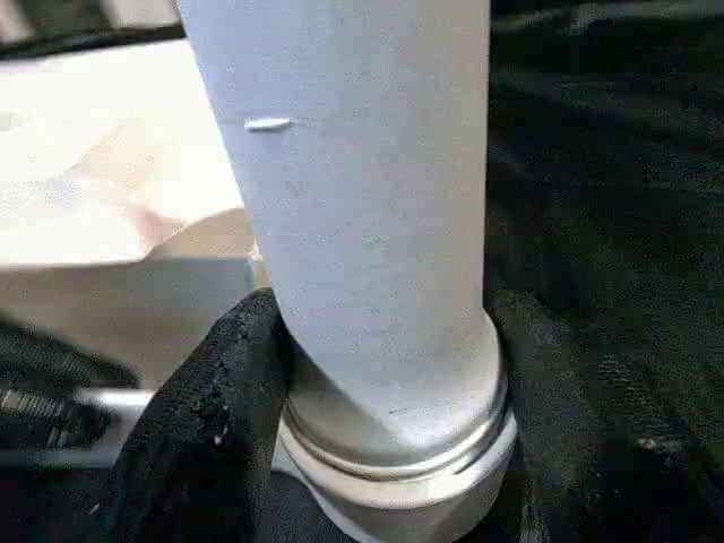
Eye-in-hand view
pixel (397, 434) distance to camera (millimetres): 77
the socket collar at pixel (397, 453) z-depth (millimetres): 77
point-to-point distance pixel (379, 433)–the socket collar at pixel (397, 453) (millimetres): 5
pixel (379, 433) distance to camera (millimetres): 77
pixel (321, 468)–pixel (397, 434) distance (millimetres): 17
